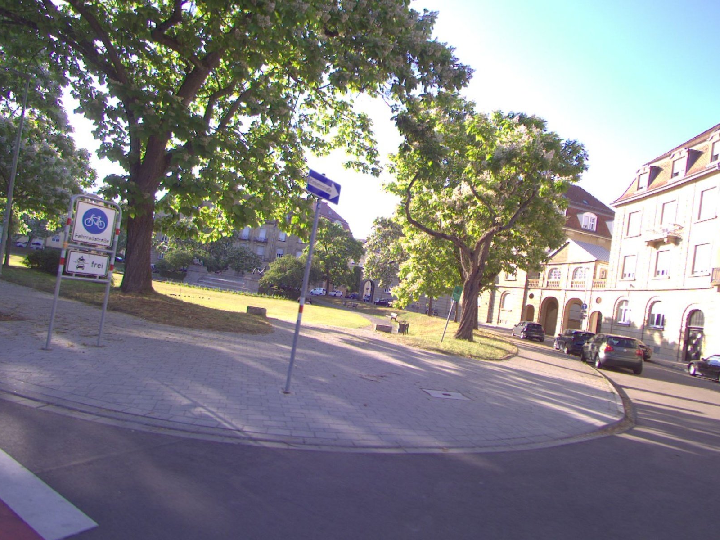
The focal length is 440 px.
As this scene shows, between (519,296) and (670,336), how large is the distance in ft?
84.1

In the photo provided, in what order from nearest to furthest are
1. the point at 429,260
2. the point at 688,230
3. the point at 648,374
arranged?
the point at 648,374 → the point at 429,260 → the point at 688,230

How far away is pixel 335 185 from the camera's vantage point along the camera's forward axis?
6303 mm

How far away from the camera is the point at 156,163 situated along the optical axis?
46.0ft

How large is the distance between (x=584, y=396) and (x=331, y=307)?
153ft

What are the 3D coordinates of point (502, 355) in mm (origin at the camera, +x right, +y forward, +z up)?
(4819, 14702, -2781)

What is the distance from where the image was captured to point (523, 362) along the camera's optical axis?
47.2ft

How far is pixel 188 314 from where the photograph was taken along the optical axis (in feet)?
39.7

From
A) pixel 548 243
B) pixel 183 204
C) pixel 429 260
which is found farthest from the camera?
pixel 548 243

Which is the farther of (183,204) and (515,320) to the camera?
(515,320)

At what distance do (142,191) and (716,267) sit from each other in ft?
114

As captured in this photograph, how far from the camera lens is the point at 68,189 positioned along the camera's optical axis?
26315mm

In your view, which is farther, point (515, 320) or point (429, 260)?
point (515, 320)

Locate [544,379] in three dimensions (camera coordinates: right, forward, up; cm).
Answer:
(475, 1114, -271)

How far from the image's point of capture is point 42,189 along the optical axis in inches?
846

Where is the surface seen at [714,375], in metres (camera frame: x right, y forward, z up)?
(16.94, 20.35, -4.86)

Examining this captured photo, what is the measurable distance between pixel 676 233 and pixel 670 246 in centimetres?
115

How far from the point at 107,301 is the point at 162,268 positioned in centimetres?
6851

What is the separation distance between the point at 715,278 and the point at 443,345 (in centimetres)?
2658

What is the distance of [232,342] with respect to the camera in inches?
364

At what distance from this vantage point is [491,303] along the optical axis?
64322mm

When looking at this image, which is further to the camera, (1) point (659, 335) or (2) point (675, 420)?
(1) point (659, 335)

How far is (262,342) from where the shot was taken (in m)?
9.81
